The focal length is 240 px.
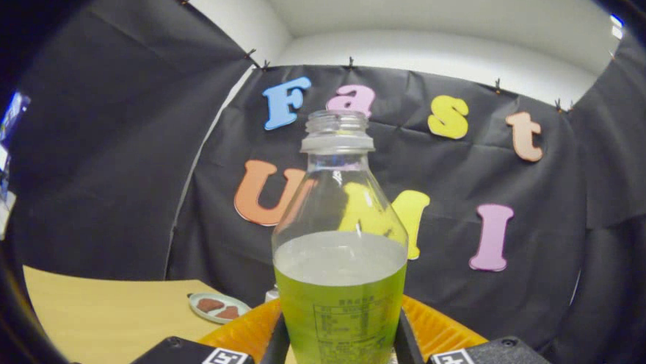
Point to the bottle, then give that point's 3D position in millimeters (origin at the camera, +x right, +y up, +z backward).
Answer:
(338, 275), at (6, -41, -84)

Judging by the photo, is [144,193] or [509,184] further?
[144,193]

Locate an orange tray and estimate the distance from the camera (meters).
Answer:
(441, 330), 0.080 meters

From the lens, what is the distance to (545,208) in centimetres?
57.9

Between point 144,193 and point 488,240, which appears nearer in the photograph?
point 488,240

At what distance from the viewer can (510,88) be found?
852mm

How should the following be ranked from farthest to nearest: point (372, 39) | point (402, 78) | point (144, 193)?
point (372, 39), point (402, 78), point (144, 193)

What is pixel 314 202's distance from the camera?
0.323 ft

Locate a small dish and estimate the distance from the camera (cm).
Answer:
(217, 307), 58.1 cm

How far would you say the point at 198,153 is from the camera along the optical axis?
3.659 ft

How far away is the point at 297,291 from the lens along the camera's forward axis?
0.089 m

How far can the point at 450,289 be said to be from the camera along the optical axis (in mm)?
645

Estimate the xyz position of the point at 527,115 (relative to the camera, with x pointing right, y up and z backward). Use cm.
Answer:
(92.9, 39.0, -74.0)

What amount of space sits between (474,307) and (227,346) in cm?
85.5

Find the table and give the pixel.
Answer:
(89,311)

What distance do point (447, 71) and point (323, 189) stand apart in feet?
4.364

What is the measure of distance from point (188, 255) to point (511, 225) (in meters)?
1.353

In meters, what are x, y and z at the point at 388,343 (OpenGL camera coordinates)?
(0.033, -0.098, -0.094)

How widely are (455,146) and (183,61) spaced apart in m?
1.436

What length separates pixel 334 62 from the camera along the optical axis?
1.287 meters

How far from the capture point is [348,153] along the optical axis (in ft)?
0.337
